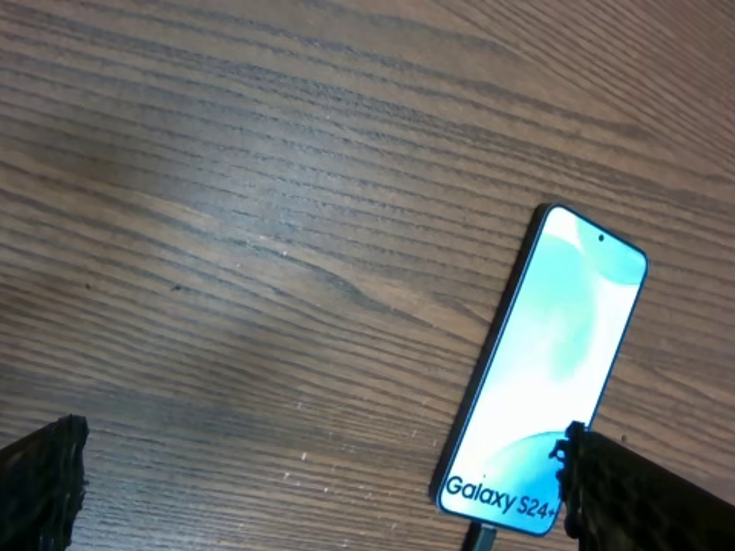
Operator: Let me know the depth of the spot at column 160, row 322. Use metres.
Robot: 0.184 m
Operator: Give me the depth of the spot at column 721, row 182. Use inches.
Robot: 12.0 in
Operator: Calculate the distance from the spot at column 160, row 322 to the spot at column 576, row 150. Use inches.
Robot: 8.5 in
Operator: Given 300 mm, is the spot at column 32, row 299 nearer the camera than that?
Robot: yes
